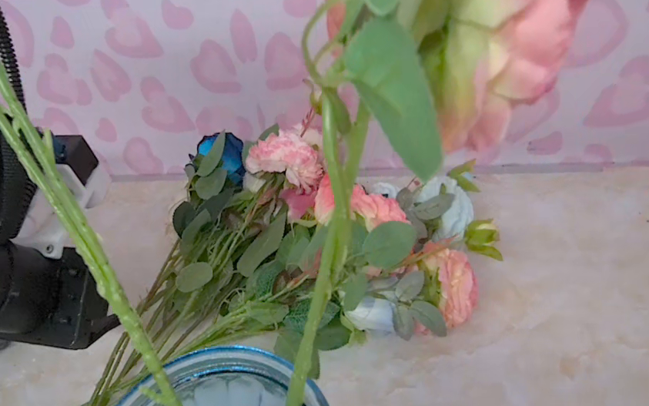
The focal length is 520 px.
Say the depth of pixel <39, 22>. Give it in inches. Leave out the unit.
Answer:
25.2
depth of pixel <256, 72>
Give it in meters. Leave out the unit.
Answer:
0.632
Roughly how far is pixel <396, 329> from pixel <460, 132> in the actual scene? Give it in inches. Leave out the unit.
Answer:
12.8
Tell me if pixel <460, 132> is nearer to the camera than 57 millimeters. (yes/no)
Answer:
no
